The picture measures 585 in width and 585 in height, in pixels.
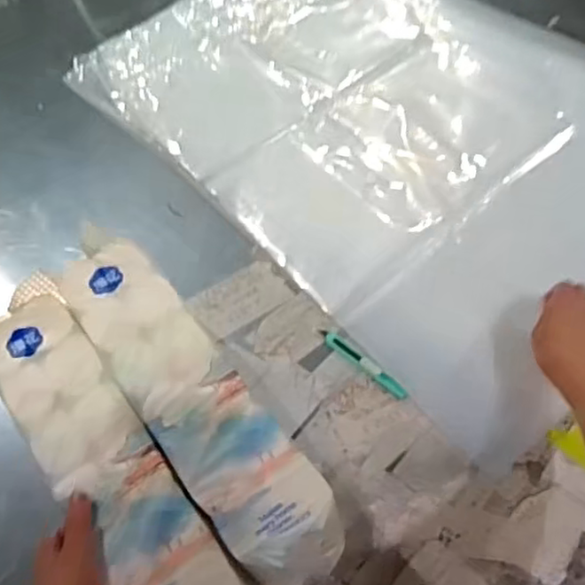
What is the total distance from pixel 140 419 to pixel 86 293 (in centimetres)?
16.2

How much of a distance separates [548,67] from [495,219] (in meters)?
0.30

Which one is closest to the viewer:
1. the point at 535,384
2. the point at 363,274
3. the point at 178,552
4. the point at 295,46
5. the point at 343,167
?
the point at 178,552

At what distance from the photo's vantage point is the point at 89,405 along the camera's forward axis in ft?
1.99

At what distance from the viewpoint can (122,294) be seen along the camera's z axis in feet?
2.22

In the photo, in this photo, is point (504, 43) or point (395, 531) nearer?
point (395, 531)

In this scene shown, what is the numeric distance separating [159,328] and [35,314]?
0.13 metres

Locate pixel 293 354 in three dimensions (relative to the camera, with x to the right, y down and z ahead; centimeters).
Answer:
(0.2, 7.2, 74.6)

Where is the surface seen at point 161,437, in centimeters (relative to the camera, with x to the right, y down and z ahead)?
(-11.3, 12.7, 57.3)

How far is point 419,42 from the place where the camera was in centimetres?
99.1

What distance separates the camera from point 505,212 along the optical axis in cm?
76.4

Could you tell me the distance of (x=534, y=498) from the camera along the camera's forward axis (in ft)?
2.00

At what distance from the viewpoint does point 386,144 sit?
0.87m

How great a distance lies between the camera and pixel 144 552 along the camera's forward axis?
1.706 ft

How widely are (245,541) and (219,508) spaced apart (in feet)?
0.12

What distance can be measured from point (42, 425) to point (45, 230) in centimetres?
38.9

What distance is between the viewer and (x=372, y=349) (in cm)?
72.0

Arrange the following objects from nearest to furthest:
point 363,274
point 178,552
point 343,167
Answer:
1. point 178,552
2. point 363,274
3. point 343,167

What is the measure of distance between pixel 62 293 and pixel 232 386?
22.1cm

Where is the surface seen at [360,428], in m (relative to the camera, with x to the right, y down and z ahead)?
(0.073, 0.147, 0.684)

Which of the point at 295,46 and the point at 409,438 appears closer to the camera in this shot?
the point at 409,438

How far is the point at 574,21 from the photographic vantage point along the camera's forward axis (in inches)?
39.50
